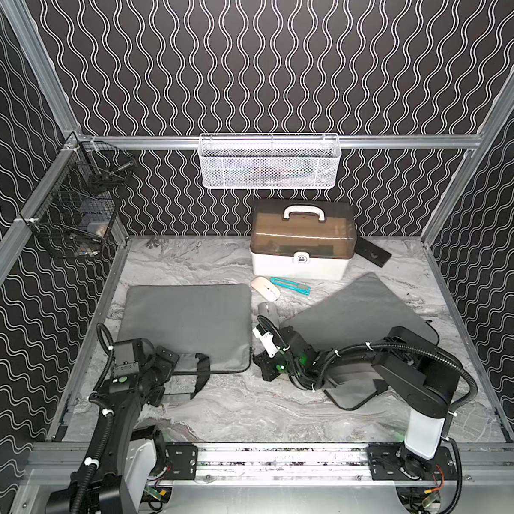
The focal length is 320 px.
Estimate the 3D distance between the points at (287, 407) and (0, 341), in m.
0.68
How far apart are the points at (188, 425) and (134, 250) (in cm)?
66.8
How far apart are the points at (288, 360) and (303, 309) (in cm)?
30.6
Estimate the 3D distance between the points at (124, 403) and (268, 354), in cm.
37.1
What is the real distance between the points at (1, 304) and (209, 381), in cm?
51.5
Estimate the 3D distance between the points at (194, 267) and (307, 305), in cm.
42.0
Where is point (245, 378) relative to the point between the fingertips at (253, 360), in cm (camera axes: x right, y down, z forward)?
-2.1, 4.4, -2.6
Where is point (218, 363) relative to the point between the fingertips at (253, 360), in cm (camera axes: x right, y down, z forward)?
-9.6, 0.3, -3.0
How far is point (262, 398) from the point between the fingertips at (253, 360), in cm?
10.9
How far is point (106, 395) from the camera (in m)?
0.58
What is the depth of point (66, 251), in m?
0.91
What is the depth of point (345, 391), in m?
0.84
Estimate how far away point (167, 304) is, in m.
1.02
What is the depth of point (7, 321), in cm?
69.4
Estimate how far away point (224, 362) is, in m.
0.88
